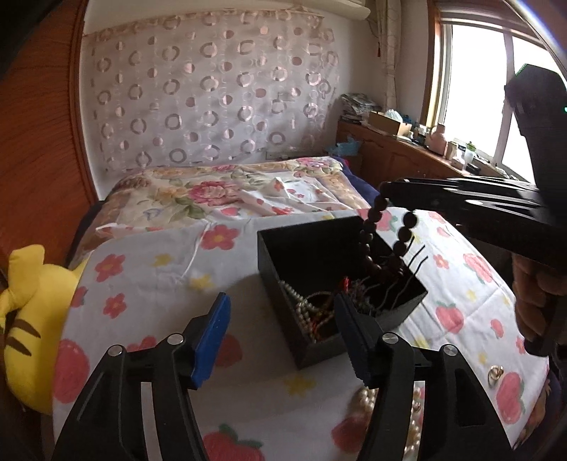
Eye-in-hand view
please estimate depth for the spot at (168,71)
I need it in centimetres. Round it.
119
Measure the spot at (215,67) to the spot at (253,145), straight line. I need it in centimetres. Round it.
84
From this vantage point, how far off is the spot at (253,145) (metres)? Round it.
1.91
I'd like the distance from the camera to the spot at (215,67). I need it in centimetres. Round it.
133
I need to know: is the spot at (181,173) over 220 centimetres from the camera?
no
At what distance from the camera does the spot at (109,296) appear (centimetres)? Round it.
20
